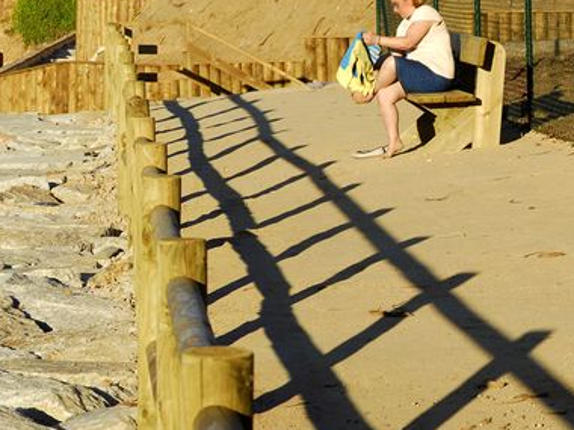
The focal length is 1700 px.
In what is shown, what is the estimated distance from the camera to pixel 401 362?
689 centimetres

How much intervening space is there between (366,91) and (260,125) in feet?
13.8

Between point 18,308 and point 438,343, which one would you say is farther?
point 18,308

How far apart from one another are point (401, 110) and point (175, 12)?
15.2 metres

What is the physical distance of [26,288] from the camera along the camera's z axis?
399 inches

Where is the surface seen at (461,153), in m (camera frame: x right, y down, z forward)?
(1.33, -0.47, 13.02)

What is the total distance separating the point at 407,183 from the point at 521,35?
987 centimetres

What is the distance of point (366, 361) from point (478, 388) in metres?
0.68

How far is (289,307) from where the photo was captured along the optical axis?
26.8 ft

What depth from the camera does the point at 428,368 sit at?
22.2 feet

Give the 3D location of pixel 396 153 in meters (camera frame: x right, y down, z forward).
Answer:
(0.85, -0.48, 13.28)

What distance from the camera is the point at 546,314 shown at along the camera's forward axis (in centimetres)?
757

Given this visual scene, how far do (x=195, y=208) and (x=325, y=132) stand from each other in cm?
399

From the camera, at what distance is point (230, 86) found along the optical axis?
24299mm

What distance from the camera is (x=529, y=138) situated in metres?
13.5

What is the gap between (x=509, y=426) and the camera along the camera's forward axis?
232 inches

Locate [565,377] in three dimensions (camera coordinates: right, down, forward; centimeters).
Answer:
(106, 62, 650)

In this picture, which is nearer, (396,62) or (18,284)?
(18,284)

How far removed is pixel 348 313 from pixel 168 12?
2412 centimetres

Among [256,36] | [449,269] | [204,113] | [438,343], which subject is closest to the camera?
[438,343]

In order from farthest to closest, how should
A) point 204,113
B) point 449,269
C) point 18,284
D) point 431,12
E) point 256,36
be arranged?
point 256,36, point 204,113, point 431,12, point 18,284, point 449,269

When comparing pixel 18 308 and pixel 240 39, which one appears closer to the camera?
pixel 18 308

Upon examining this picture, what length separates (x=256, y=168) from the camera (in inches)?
544
